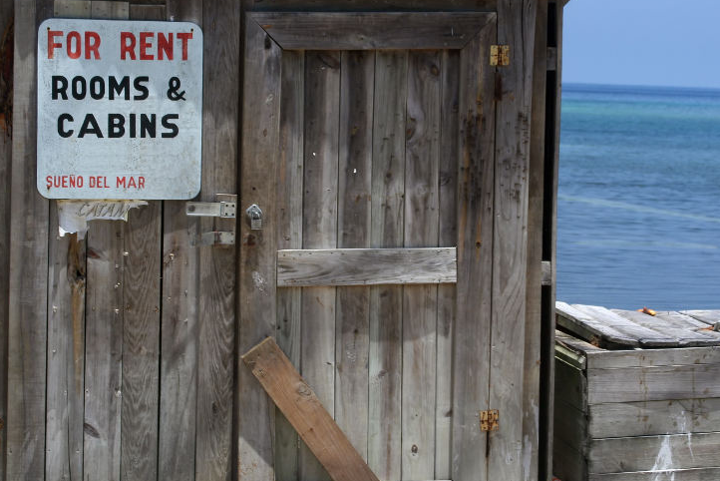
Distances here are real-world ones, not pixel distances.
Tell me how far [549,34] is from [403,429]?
2170mm

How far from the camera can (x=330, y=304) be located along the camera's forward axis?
552cm

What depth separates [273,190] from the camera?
5.39m

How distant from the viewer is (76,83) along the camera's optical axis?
5294 millimetres

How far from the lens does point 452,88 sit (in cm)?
545

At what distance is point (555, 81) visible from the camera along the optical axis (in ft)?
18.4

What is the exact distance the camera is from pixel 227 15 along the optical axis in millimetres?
5315

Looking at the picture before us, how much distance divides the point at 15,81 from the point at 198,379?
169cm

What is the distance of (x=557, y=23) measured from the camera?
18.1ft

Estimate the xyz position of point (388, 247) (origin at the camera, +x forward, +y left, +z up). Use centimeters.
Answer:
(553, -14, -4)

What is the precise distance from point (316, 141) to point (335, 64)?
388 millimetres

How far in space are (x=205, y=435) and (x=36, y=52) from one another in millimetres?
2049

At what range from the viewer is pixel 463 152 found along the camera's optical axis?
5.47 m

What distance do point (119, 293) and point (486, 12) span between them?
2.28 metres

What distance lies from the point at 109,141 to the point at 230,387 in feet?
4.46

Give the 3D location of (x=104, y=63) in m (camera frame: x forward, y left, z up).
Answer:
(5.30, 1.23, 0.85)

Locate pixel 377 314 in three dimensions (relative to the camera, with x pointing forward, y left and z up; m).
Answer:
(5.56, -0.09, -0.38)

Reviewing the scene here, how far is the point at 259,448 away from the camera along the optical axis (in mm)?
5547
